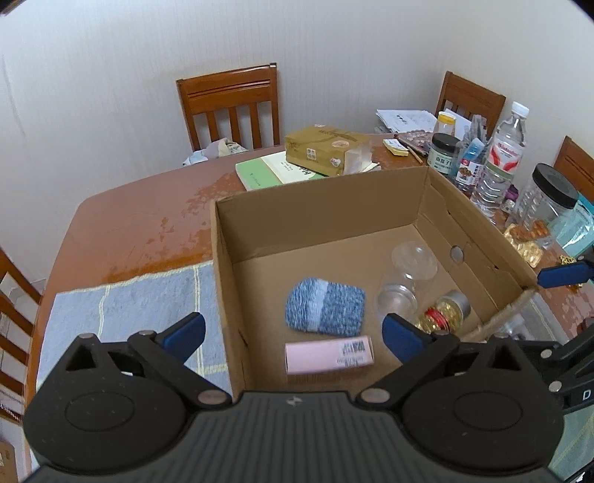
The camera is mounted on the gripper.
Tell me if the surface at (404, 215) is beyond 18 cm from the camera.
yes
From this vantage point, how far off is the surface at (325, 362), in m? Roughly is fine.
roughly 0.23 m
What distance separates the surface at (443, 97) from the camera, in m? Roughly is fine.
roughly 1.11 m
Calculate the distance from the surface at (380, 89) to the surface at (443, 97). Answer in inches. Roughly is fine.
roughly 14 in
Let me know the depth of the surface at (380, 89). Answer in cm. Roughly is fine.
roughly 112 cm
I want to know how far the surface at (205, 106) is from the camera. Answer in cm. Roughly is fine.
roughly 91 cm
